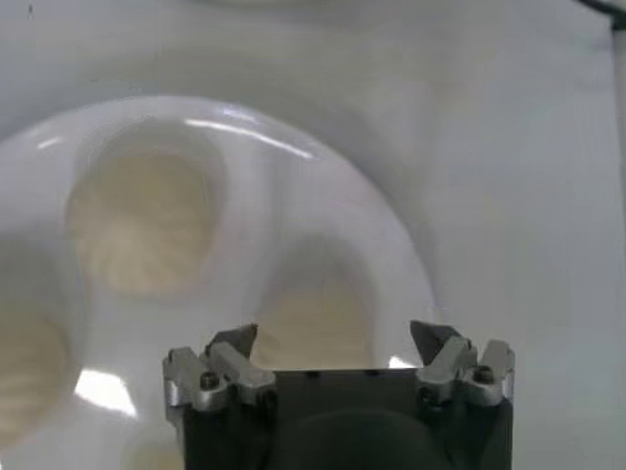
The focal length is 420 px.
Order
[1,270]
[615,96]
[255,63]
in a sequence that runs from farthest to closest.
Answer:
[615,96], [255,63], [1,270]

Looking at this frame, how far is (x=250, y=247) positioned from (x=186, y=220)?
0.043m

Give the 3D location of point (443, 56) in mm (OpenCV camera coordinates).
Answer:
(99, -135, 317)

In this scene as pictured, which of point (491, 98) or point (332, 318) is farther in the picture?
point (491, 98)

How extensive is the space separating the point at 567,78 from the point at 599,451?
28.9 cm

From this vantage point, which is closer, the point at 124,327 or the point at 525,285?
the point at 124,327

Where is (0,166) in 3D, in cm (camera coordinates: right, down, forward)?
(-17.1, -3.7, 23.3)

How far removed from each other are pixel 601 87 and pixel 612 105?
0.057 feet

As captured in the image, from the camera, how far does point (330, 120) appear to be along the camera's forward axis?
0.296 metres

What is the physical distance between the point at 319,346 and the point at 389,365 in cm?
4.8

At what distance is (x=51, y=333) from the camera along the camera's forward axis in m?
0.242

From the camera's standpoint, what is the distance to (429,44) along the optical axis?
0.317 meters

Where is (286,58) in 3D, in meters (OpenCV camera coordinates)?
(-0.019, -0.124, 0.296)

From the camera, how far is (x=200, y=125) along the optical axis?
25.8 centimetres

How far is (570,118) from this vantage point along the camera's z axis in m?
0.329

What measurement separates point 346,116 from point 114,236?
6.77 inches

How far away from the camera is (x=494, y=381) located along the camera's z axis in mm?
149

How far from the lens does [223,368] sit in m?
0.167

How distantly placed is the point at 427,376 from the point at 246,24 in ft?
0.847

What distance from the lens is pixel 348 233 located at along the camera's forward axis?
0.277 m

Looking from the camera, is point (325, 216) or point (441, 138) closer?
point (325, 216)

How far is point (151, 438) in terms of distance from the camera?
0.251 metres

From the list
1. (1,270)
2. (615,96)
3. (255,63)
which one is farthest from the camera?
(615,96)
